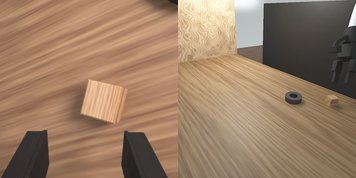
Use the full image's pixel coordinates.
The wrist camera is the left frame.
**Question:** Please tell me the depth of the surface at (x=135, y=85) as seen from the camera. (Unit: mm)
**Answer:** 178 millimeters

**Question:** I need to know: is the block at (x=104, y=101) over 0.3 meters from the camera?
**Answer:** no

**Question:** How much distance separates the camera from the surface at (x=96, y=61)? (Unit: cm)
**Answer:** 19.2 centimeters

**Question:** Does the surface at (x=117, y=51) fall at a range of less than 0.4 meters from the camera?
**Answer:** yes

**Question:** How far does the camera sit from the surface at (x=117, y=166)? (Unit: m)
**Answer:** 0.179 meters

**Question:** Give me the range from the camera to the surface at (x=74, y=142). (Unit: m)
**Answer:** 0.195 meters

